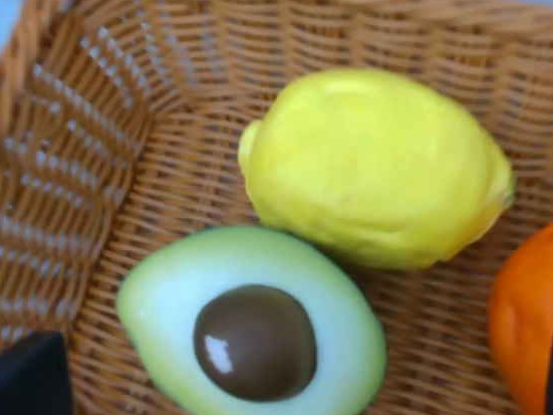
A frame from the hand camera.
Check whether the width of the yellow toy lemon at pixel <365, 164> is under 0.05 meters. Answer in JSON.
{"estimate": false}
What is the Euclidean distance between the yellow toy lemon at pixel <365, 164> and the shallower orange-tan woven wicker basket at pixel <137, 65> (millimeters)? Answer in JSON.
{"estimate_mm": 106}
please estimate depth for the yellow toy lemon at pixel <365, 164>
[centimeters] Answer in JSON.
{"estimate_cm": 17.1}
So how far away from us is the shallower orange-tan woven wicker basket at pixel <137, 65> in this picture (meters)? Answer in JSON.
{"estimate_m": 0.229}
